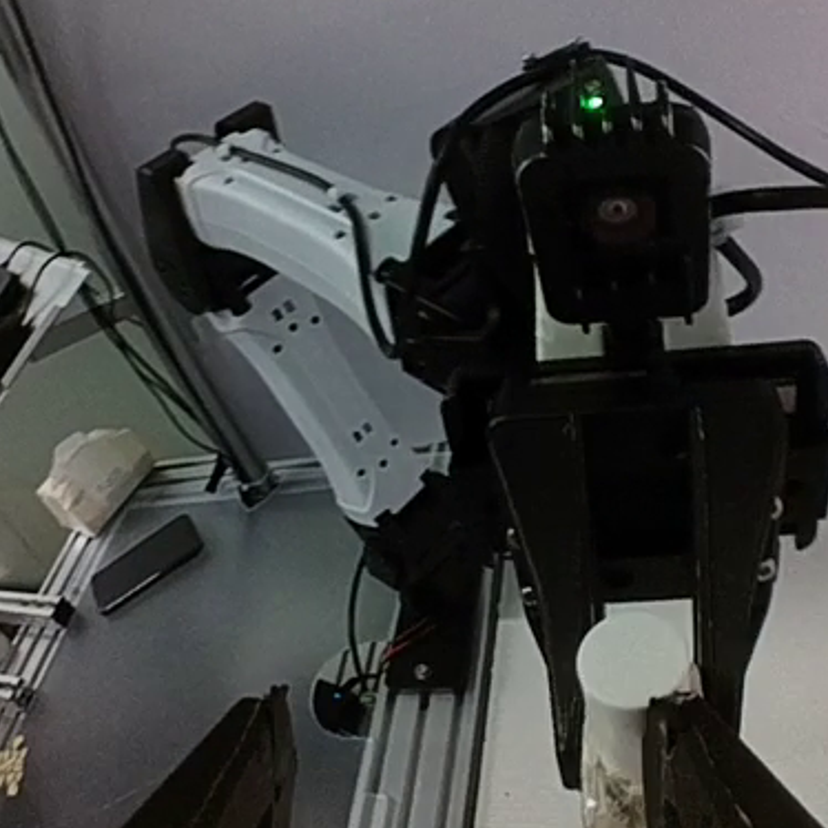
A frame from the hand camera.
The gap from the gripper tips to the bottle is around 2.1 cm.
